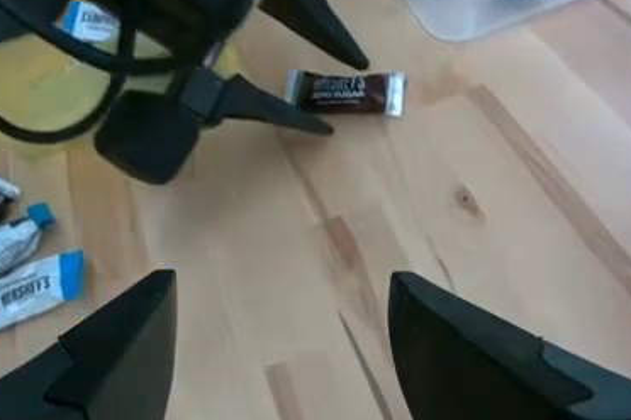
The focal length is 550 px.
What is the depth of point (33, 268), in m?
0.319
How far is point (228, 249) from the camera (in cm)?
30.9
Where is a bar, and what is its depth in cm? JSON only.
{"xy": [348, 90], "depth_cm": 32.9}
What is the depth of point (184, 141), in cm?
27.1
